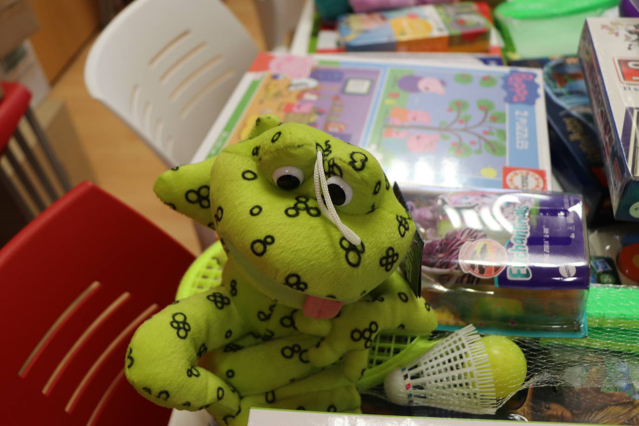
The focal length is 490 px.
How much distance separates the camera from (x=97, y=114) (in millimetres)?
1963

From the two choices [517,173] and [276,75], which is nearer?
[517,173]

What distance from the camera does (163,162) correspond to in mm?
832

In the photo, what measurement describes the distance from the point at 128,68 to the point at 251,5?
79.2 inches

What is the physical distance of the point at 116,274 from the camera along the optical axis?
65 cm

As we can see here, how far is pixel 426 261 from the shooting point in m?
0.48

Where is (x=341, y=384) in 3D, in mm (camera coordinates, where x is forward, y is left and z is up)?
(432, -19, -150)

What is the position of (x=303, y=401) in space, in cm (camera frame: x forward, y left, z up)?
(43, 1, -16)

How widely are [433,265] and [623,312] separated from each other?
185mm

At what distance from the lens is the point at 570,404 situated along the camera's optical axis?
43 cm

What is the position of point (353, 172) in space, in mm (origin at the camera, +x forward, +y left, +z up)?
(314, -22, 26)

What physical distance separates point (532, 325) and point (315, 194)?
0.90 feet

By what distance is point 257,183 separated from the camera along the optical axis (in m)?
0.34

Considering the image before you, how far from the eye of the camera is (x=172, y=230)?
150cm

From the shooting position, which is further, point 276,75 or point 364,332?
point 276,75

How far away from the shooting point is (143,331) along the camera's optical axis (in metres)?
0.37

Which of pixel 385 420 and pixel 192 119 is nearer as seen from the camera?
pixel 385 420

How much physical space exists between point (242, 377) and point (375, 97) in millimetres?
544

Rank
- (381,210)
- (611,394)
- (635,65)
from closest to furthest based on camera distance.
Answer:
1. (381,210)
2. (611,394)
3. (635,65)

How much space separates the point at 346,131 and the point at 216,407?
0.47 metres

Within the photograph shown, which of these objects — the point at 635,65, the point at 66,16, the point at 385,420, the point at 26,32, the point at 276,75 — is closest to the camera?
the point at 385,420

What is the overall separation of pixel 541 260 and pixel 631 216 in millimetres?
109

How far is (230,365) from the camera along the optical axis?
41 centimetres
